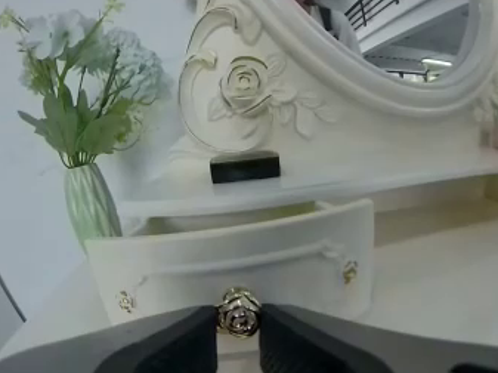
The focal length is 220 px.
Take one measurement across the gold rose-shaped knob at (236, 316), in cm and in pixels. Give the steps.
Physical size ≈ 2.1 cm
Edge pixels: (233, 335), (243, 288)
Size in pixels = √((243 - 233)² + (335 - 288)²) = 48 px
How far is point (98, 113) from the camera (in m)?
0.200
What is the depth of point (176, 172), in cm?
29.6
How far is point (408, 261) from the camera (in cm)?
18.8
